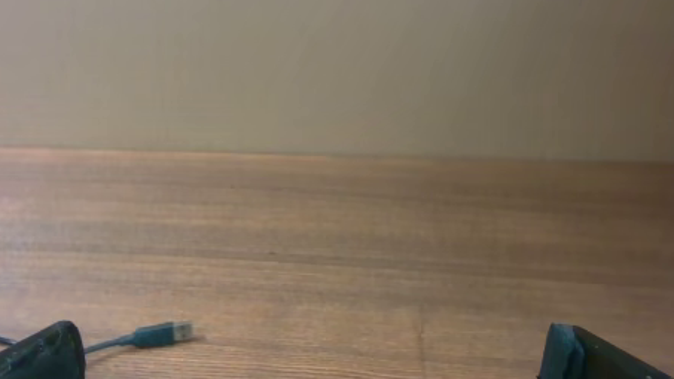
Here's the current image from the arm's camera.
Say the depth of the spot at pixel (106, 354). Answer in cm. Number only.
32.9
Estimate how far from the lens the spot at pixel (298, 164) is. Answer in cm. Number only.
60.7
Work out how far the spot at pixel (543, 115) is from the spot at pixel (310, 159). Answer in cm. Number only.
29.9
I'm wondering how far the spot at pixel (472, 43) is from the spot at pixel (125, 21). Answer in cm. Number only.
41.4
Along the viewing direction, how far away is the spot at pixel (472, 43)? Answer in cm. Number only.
56.8
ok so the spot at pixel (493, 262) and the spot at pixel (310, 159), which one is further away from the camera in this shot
spot at pixel (310, 159)
